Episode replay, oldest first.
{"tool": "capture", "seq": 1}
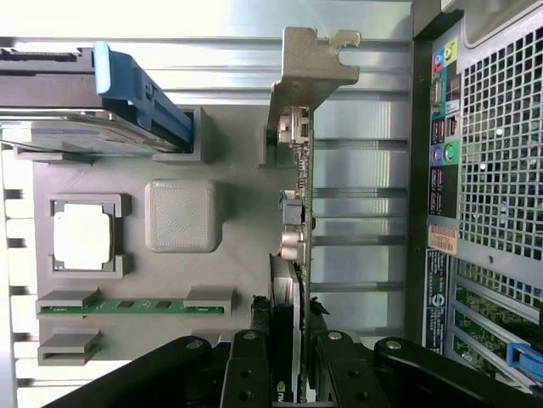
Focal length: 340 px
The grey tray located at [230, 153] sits 0.266 m from the camera.
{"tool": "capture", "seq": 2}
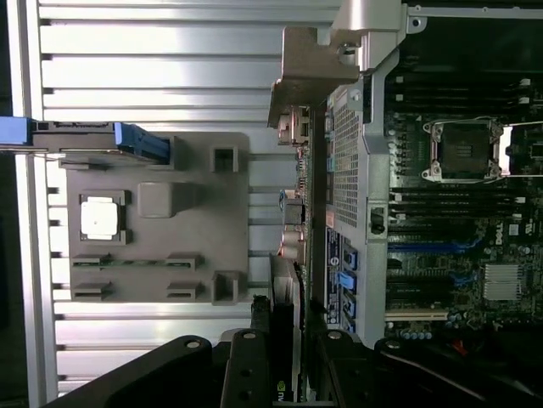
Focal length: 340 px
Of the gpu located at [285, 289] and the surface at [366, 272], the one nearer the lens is the gpu located at [285, 289].
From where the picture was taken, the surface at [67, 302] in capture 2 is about 0.420 m away.
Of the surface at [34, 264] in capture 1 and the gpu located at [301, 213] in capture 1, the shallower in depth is the gpu located at [301, 213] in capture 1.
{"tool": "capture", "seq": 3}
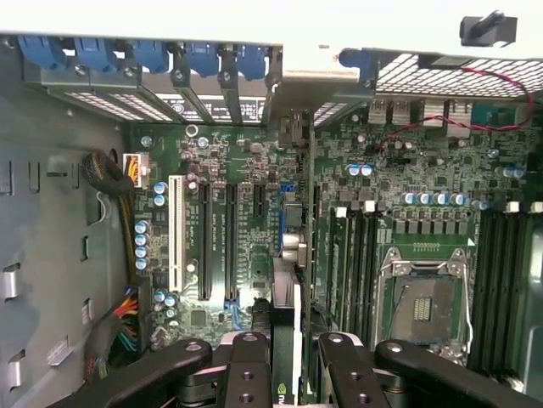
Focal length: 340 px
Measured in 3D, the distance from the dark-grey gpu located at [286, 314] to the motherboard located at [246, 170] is 0.148 m.
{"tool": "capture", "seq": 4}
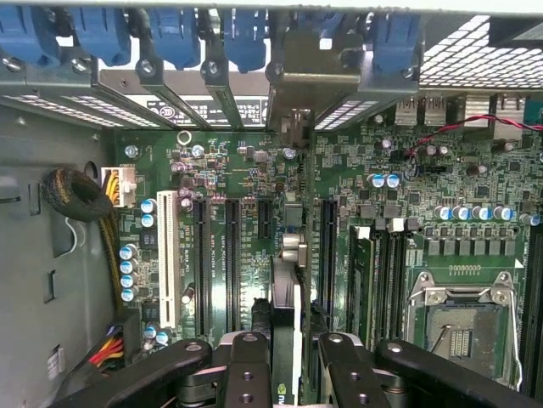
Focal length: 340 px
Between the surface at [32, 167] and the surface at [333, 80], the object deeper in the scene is the surface at [32, 167].
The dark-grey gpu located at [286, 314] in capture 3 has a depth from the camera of 0.126 m.
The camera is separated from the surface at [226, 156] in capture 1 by 0.267 m.
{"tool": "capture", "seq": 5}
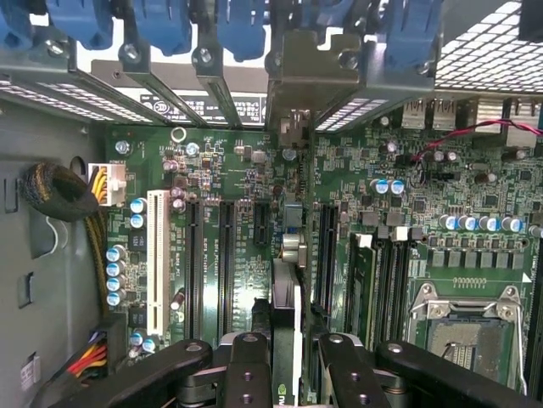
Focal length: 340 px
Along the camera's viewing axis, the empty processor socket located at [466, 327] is 0.215 m out.
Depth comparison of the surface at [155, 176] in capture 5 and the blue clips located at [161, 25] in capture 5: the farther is the surface at [155, 176] in capture 5.
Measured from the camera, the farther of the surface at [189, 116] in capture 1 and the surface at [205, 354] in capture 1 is the surface at [189, 116] in capture 1.
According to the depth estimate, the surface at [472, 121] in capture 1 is 0.210 m from the camera.
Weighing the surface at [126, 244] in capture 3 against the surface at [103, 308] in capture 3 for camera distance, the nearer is the surface at [103, 308] in capture 3.
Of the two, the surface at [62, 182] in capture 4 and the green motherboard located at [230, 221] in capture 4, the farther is the green motherboard located at [230, 221] in capture 4.
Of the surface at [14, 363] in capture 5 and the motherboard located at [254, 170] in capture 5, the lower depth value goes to the surface at [14, 363] in capture 5.
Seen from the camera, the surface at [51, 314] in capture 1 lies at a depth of 0.243 m.
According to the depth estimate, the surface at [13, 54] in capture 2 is 0.393 m from the camera.
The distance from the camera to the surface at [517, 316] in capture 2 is 0.415 m.
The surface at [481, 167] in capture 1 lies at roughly 0.200 m from the camera.
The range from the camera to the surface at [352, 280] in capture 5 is 0.207 m.
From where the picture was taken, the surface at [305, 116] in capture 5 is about 0.178 m away.
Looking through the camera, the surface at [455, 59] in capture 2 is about 0.345 m away.
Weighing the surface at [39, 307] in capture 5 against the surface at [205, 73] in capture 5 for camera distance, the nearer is the surface at [205, 73] in capture 5.
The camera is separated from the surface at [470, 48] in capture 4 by 0.119 m.
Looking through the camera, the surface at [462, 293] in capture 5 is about 0.214 m away.
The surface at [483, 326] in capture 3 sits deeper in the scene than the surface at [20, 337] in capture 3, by 0.135 m.
